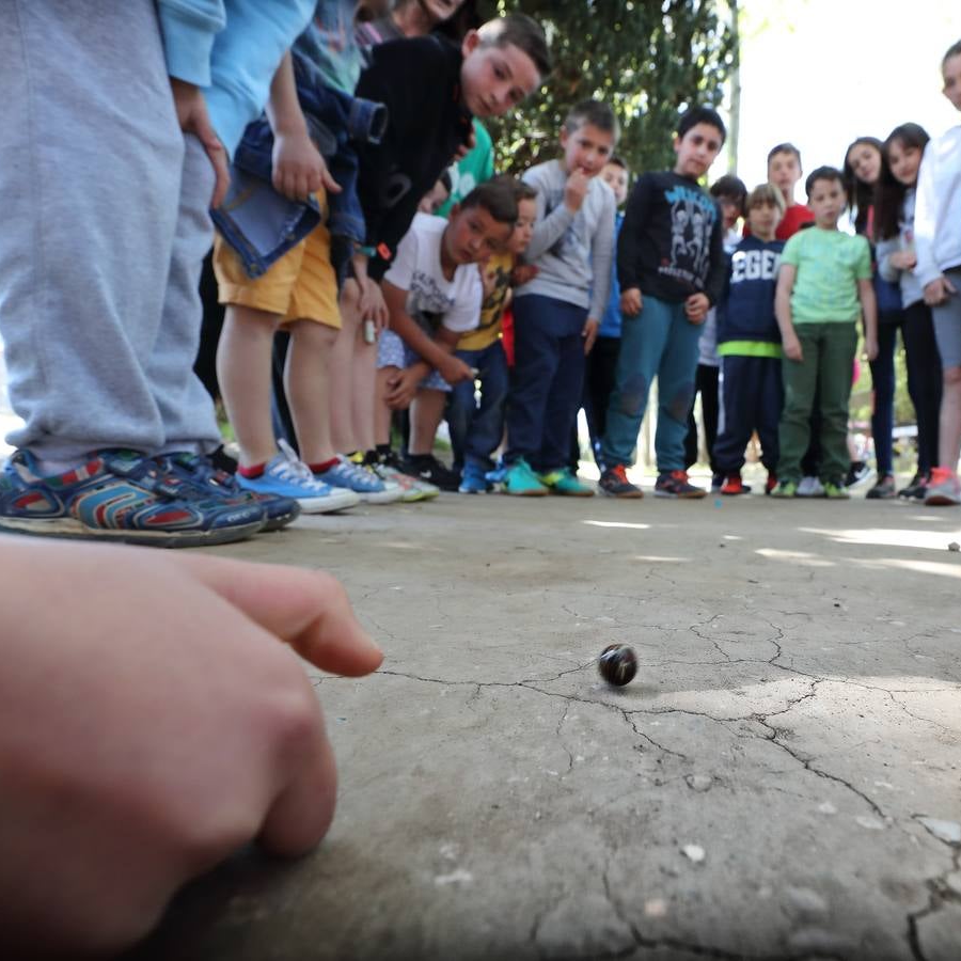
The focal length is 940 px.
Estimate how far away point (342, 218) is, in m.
2.083
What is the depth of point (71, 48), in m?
1.348
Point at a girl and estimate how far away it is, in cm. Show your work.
Position in the image: (906, 314)
Edge pixels: (897, 127), (909, 499)
Size in pixels = sqrt((909 - 897)^2 + (499 - 127)^2) = 372 px
Actual size ≈ 130.1 cm
Distance from the camera = focal length * actual size / size in pixels = 940 * 130.1 / 372 = 328.7 cm
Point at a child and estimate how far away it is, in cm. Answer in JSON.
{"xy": [956, 274], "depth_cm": 290.7}
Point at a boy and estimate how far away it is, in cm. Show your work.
Position in the image: (667, 305)
Edge pixels: (639, 495), (694, 107)
Size in pixels = sqrt((694 - 639)^2 + (495 - 107)^2) = 392 px
Actual size ≈ 132.2 cm
Distance from the camera = focal length * actual size / size in pixels = 940 * 132.2 / 392 = 317.0 cm
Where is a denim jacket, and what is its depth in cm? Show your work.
Position in the image: (299, 218)
Edge pixels: (245, 267), (350, 97)
Size in pixels = sqrt((350 - 245)^2 + (267 - 97)^2) = 200 px
Actual size ≈ 40.5 cm
Distance from the camera = focal length * actual size / size in pixels = 940 * 40.5 / 200 = 190.3 cm
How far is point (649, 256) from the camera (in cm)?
309.6
